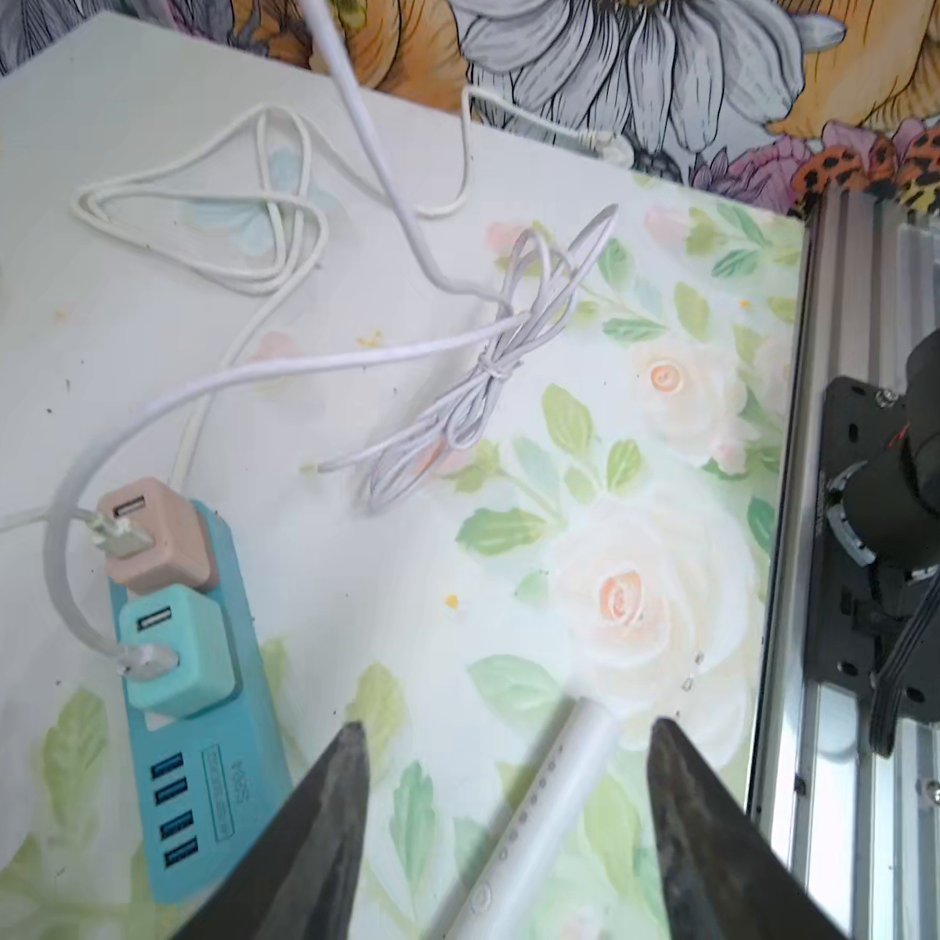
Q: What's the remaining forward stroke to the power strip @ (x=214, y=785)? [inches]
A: In the pointing direction, the distance still to close between the jaws and the power strip @ (x=214, y=785) is 3.0 inches.
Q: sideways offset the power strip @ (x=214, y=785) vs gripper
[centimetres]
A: The arm's lateral step to align the jaws with the power strip @ (x=214, y=785) is 12.6 centimetres left.
